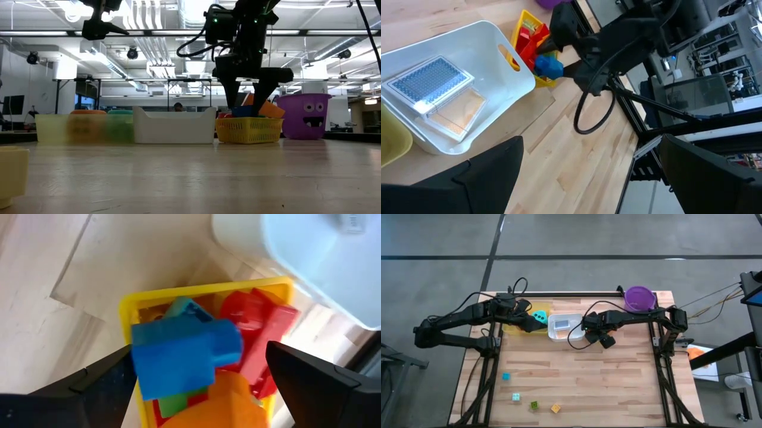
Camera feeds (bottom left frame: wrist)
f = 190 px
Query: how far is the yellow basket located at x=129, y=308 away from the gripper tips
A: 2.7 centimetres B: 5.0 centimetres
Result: B: 5.0 centimetres
